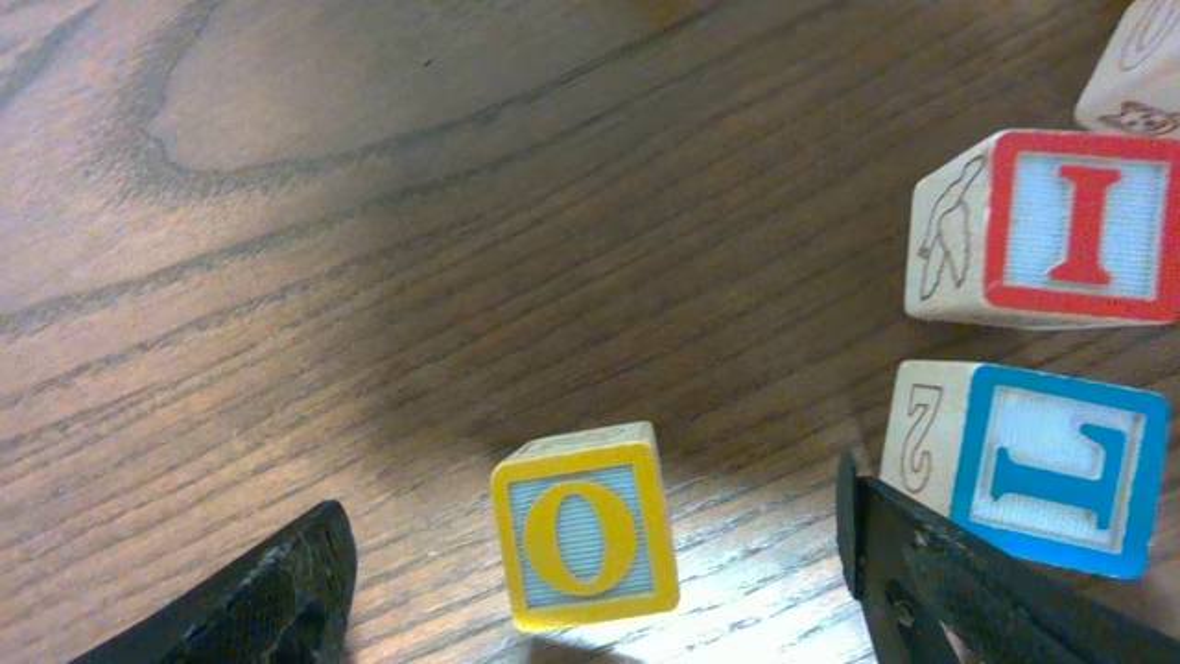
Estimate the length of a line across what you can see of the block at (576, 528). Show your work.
Physical size ≈ 2.9 cm
Edge pixels: (500, 541), (666, 513)
Size in the image = sqrt((666 - 500)^2 + (541 - 513)^2) = 168 px
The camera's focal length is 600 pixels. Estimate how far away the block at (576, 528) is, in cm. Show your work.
Depth = focal length * physical size / size in the image = 600 * 2.9 / 168 = 10.4 cm
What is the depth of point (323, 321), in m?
0.142
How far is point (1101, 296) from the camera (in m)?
0.096
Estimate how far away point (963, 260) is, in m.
0.104
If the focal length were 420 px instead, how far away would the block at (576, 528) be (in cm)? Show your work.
Depth = focal length * physical size / size in the image = 420 * 2.9 / 168 = 7.2 cm
